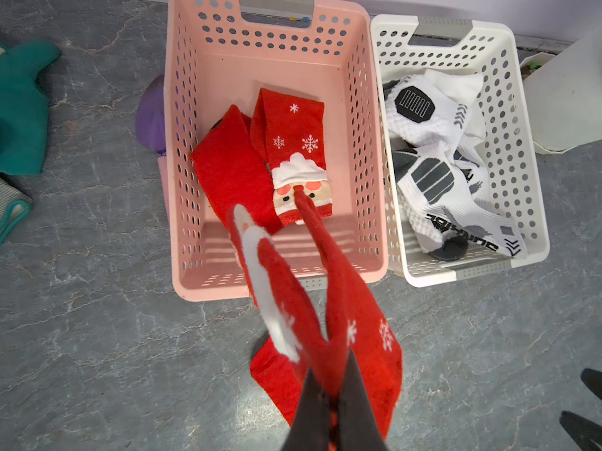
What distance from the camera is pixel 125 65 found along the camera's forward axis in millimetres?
329

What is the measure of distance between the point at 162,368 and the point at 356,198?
30.0 centimetres

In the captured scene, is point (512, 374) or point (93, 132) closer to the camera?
point (93, 132)

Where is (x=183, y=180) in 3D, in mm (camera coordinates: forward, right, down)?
(268, -117, -43)

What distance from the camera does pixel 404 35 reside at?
30.4cm

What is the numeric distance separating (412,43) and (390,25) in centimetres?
7.2

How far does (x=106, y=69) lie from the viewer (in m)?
0.33

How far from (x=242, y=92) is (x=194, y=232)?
0.605 ft

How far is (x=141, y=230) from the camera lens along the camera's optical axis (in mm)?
319

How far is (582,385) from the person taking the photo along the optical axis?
37.7 centimetres

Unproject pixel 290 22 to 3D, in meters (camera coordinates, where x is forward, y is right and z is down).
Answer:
(0.305, -0.011, -0.229)

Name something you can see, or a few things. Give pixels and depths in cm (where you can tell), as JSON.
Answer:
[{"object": "red snowflake sock", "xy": [336, 312]}, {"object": "white basket", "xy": [508, 137], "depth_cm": 32.3}]

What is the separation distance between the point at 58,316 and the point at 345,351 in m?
0.36

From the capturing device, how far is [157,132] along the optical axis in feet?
1.00

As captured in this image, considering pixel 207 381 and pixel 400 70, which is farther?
pixel 400 70

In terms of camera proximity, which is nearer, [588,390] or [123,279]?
[123,279]

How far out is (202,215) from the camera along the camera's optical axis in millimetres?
320

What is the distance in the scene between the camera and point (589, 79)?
282 millimetres
